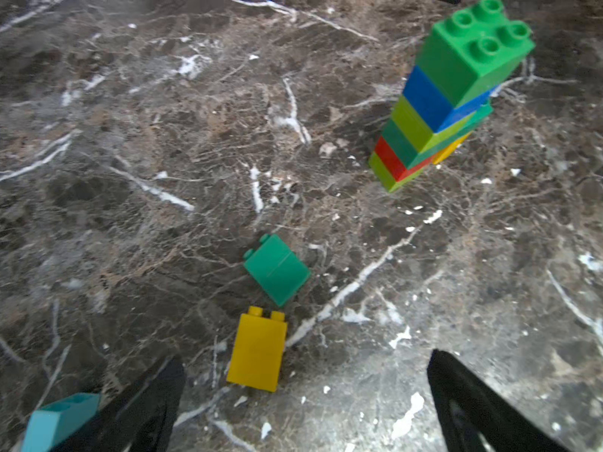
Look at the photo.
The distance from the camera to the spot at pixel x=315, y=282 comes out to 19 cm.
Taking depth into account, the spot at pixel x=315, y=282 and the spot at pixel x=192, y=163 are 14 cm apart.
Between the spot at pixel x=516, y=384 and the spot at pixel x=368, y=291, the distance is 11 cm.
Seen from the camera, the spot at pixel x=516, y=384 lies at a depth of 17 cm.
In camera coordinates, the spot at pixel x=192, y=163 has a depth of 22 cm.
